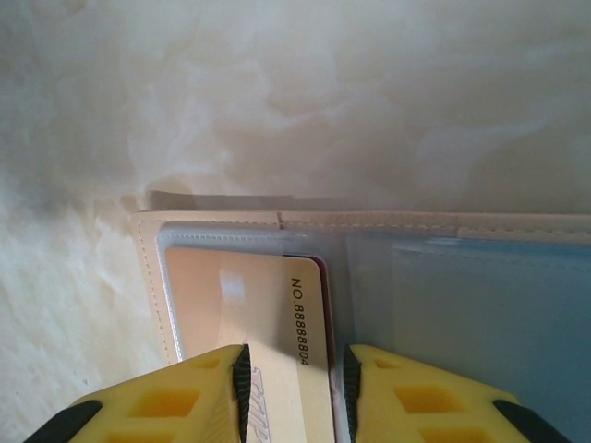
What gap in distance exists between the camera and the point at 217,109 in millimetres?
102

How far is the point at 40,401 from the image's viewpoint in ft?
0.781

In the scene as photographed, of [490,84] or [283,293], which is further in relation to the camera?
[283,293]

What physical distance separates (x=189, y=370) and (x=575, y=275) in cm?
7.7

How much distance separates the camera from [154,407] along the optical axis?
2.75 inches

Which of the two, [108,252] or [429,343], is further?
[108,252]

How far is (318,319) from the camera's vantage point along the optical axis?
0.303 ft

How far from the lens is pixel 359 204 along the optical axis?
0.284 ft

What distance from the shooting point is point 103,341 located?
0.561 ft

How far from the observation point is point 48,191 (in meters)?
0.164

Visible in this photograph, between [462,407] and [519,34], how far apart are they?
67 mm

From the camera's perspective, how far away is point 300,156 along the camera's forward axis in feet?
0.302

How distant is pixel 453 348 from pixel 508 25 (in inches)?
2.56

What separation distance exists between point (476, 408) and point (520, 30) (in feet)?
0.216

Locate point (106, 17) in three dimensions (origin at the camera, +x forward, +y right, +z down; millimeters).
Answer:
(117, -61, -67)

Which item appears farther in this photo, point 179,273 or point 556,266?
point 179,273

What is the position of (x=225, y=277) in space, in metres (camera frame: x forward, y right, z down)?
(0.107, -0.020, 0.015)

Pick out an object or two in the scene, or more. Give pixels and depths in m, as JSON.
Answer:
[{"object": "card holder", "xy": [462, 305], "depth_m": 0.077}, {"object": "orange-yellow card", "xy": [231, 295], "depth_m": 0.107}]
